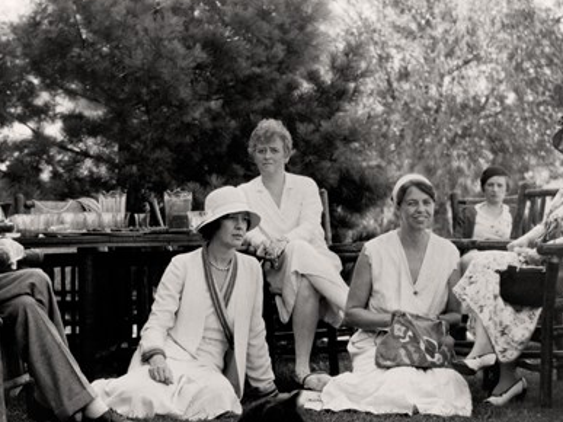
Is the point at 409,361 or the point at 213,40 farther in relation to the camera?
the point at 213,40

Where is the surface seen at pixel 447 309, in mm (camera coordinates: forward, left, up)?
(4762, -835, -495)

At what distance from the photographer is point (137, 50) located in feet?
23.3

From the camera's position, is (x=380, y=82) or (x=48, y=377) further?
(x=380, y=82)

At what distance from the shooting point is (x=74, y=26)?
713cm

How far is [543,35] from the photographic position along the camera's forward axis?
10637 millimetres

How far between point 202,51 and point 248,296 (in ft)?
10.5

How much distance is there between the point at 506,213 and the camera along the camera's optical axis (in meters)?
7.58

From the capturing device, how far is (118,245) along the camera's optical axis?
5.03 metres

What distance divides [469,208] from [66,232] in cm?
344

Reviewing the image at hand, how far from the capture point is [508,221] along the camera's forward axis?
746 cm

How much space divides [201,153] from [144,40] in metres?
0.99

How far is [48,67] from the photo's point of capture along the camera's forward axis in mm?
7188

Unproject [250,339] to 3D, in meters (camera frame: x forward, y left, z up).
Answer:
(4.65, 0.15, -0.64)

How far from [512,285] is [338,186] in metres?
3.38

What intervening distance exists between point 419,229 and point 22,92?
12.5 feet

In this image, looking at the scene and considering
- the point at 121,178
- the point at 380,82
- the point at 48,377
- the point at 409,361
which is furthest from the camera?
the point at 380,82

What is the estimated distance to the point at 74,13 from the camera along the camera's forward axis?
23.5ft

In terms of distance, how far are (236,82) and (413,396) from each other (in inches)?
151

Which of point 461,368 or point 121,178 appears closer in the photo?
point 461,368

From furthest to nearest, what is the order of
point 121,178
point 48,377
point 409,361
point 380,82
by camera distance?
point 380,82 > point 121,178 > point 409,361 > point 48,377

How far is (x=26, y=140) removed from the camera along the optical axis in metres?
7.24

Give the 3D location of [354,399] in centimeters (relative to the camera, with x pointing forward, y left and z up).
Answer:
(447, -34, -89)
